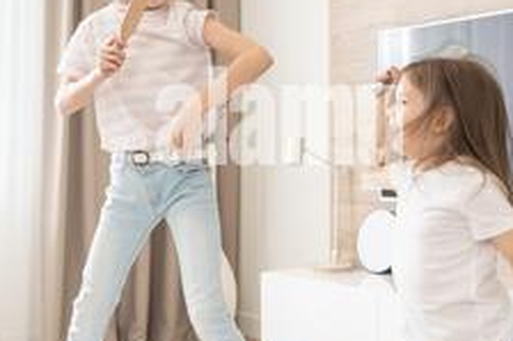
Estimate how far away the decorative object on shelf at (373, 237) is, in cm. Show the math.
Edges: (376, 209), (373, 273)
Actual span ≈ 23.2 cm
Span in pixels = √((376 − 373)² + (273 − 209)²) = 64 px
Focal length ≈ 850 px
Distance from the camera = focal length × actual span ÷ span in pixels = 850 × 23.2 ÷ 64 = 308.1 cm
